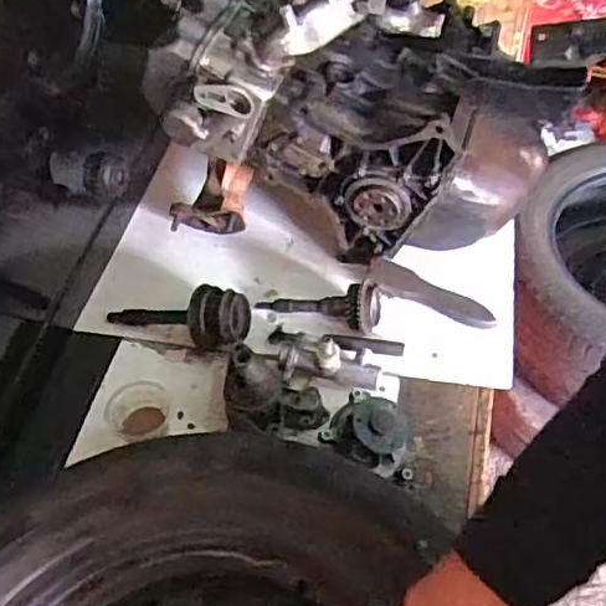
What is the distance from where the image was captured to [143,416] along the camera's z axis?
781 millimetres

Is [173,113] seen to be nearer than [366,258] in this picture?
Yes

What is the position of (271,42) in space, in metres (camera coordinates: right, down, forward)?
(-0.035, -0.292, 0.800)

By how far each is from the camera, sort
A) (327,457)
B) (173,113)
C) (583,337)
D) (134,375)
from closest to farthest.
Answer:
(327,457) → (173,113) → (134,375) → (583,337)

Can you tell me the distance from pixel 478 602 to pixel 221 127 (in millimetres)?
581

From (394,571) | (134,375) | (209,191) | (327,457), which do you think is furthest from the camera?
(209,191)

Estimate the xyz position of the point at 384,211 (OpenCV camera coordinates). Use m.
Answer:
(0.099, -0.112, 0.867)

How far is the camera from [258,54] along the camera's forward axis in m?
0.81

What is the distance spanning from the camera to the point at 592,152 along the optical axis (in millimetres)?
1309

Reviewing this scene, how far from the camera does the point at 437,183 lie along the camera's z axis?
0.83m

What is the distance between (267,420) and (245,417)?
0.083 ft

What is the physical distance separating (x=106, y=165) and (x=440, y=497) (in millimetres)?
577

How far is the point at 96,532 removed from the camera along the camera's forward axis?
1.940ft

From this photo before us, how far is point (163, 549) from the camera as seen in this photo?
0.61m

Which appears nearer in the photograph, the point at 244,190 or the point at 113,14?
the point at 113,14

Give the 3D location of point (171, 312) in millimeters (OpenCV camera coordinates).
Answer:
(-166, 11, 920)

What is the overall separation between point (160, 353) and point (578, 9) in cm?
160.9

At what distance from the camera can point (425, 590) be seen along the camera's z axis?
45.4 cm

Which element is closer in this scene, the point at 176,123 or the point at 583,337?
the point at 176,123

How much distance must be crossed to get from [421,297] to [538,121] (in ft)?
0.86

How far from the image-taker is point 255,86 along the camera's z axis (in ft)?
2.67

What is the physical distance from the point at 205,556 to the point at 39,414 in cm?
36.0

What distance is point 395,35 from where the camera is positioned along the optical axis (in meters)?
0.92
